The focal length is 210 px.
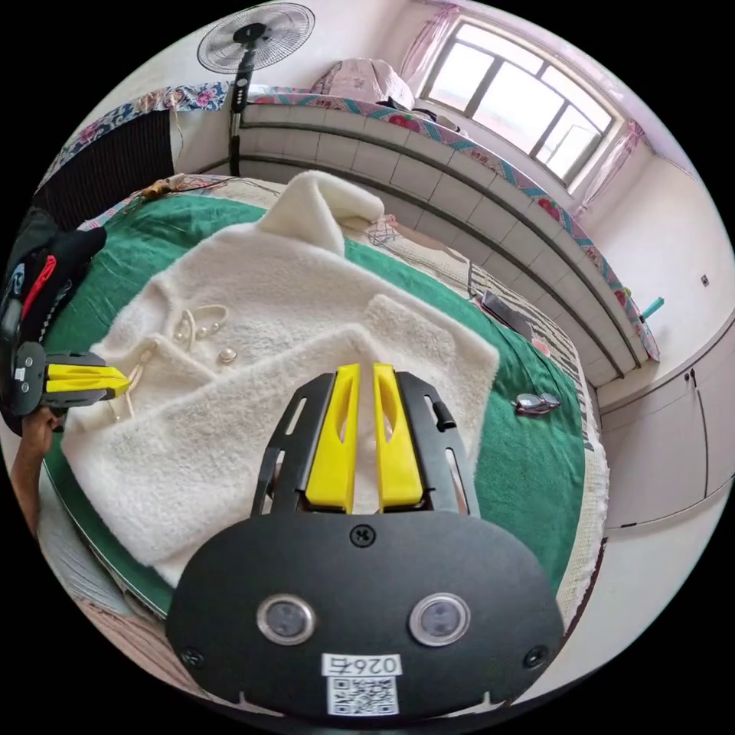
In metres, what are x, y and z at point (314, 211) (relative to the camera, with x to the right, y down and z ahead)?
(-0.089, -0.261, 0.289)

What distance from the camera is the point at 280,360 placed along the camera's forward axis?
249 mm

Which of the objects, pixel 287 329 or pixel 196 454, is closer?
pixel 196 454

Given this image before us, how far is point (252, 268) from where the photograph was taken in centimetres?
27.5

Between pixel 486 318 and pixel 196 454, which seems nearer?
pixel 196 454

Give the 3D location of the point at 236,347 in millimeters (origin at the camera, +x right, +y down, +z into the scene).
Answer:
(-172, -32, 248)

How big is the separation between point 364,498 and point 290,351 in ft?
0.632

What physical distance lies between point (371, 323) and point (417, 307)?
0.287ft

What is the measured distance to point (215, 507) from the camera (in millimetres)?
166

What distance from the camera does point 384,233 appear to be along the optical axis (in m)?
0.485

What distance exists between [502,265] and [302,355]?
1274 millimetres

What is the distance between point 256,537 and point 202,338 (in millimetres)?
288

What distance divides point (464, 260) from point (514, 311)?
0.206 meters

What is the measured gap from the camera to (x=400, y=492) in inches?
2.38

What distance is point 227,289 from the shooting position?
26.3 cm

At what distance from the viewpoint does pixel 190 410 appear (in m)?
0.196

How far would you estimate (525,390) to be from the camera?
0.382 metres

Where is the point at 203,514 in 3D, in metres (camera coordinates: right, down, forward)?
(-0.180, 0.155, 0.160)

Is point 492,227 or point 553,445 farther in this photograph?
point 492,227

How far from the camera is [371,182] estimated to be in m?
0.863

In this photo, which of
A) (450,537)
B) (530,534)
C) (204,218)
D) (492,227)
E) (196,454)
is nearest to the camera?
(450,537)

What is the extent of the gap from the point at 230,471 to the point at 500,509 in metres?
0.389

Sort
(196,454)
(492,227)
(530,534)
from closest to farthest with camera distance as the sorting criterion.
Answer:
(196,454), (530,534), (492,227)
